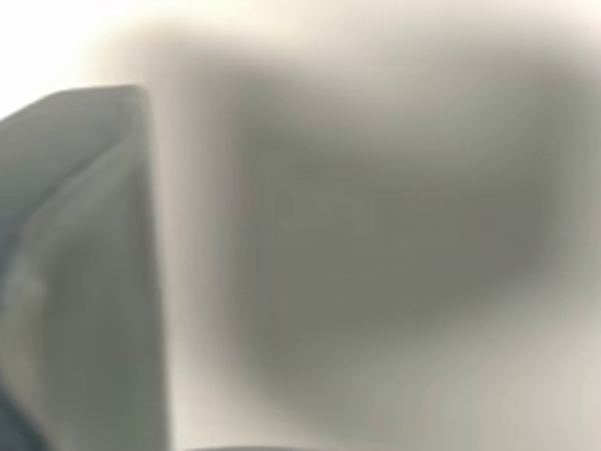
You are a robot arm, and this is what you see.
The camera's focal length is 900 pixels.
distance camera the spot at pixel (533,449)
Close to 26.8 centimetres.
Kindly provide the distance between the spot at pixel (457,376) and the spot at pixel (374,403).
That's roughly 2.4 centimetres.
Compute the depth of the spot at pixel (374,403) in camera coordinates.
26.3 centimetres or so.
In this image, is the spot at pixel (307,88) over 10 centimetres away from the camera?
yep
